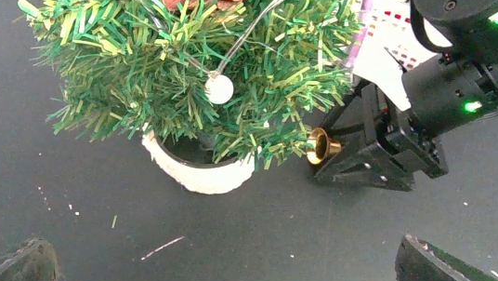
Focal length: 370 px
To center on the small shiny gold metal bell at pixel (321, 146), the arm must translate right.
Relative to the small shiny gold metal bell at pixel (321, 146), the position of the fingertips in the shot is lower.
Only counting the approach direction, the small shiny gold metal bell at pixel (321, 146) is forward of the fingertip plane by 0.252 m.
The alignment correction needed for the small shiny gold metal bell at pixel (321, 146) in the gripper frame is 0.091 m to the right and 0.098 m down.
